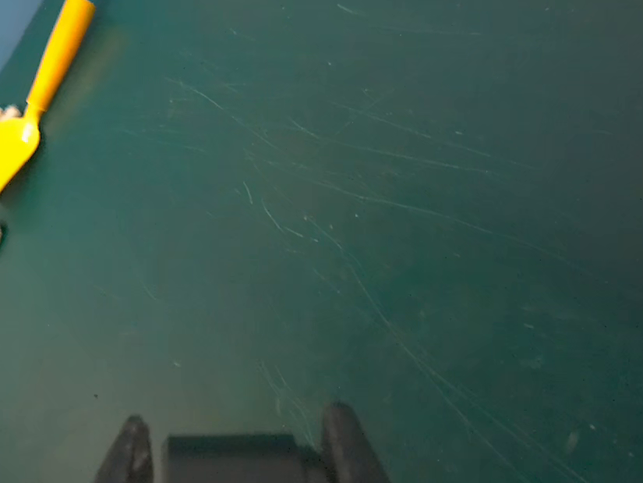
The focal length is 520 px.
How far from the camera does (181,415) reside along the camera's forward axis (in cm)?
27.4

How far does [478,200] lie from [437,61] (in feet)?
0.230

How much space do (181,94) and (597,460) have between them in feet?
0.910

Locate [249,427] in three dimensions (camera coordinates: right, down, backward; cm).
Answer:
(-3.6, 7.7, -25.6)

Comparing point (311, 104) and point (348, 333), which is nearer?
point (348, 333)

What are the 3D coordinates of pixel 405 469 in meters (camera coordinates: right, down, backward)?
(0.028, 0.076, -0.223)

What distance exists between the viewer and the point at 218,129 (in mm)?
315

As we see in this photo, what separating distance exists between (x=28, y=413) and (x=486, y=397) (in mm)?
273

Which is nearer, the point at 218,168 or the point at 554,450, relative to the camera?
the point at 554,450

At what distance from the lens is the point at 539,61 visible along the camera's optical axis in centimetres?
23.7

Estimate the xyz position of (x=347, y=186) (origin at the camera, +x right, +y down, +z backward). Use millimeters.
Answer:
(11, -27, -264)

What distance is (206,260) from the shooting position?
293 mm

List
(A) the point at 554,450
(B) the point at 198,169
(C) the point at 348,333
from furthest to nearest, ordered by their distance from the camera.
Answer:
(B) the point at 198,169 → (C) the point at 348,333 → (A) the point at 554,450

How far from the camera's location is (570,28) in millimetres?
234

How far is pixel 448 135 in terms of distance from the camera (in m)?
0.248

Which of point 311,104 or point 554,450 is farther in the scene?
point 311,104

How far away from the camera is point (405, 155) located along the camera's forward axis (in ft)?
0.836

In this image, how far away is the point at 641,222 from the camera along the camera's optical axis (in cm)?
20.8

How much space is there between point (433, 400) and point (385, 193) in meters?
0.083

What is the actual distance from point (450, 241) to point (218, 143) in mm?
148

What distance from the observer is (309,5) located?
0.308 metres

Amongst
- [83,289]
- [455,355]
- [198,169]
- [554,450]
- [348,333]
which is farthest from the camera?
[83,289]

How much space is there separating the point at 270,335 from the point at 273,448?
0.591 ft
